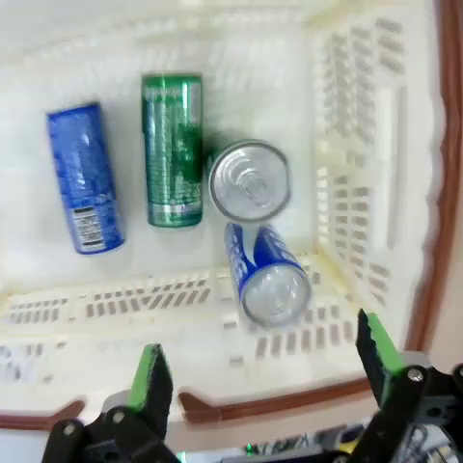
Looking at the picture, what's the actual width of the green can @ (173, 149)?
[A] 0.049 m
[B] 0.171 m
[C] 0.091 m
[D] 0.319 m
[A]
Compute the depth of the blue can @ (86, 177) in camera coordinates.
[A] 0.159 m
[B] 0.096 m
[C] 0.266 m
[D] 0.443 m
[C]
